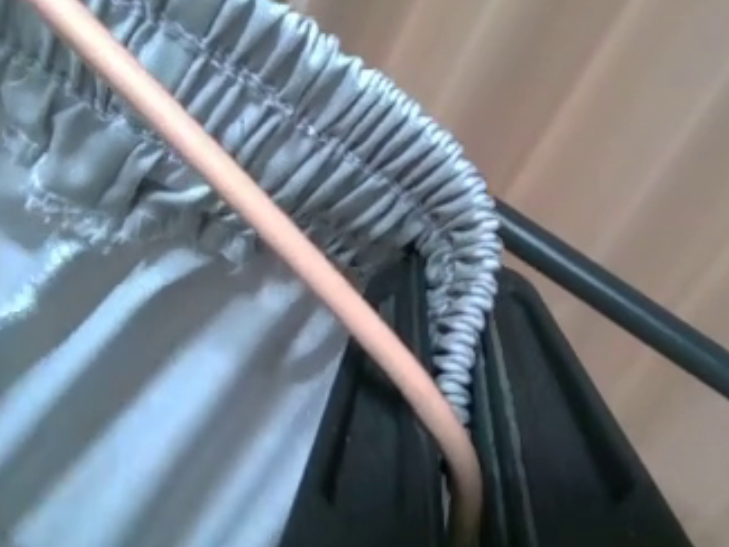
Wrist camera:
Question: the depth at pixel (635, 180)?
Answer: About 55.2 cm.

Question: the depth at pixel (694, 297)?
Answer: About 57.5 cm.

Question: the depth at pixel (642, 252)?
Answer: About 57.3 cm.

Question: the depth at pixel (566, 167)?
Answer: About 56.7 cm.

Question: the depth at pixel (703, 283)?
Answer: About 56.8 cm.

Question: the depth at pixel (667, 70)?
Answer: About 52.0 cm.

